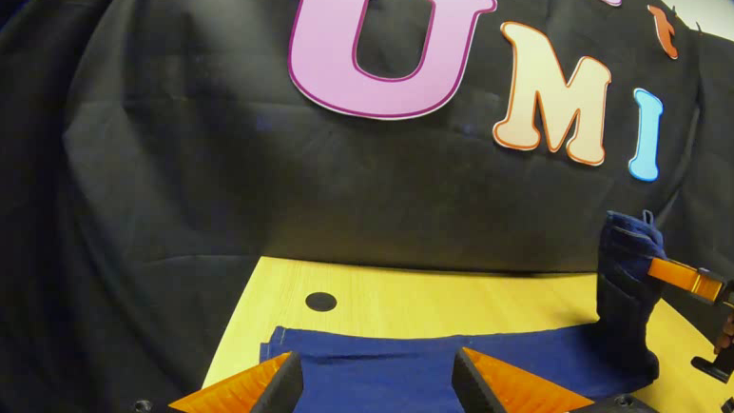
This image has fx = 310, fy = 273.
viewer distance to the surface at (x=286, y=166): 51.0 cm
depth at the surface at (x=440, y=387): 33.6 cm
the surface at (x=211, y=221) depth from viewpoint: 54.1 cm
